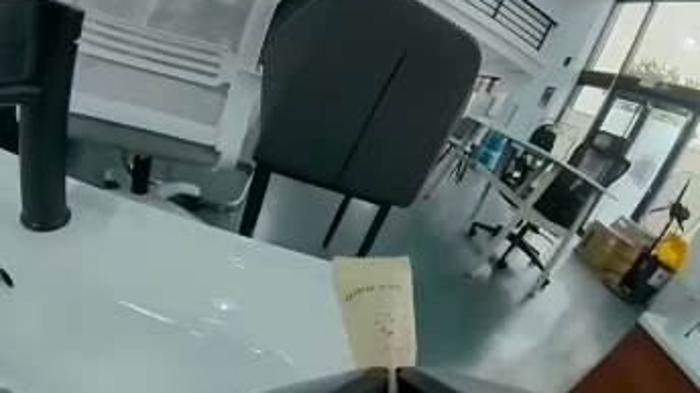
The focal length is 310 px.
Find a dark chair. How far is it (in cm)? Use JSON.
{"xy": [365, 90], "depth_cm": 51.1}
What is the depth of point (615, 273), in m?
2.668
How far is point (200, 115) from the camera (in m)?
0.535
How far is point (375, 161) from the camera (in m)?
0.606
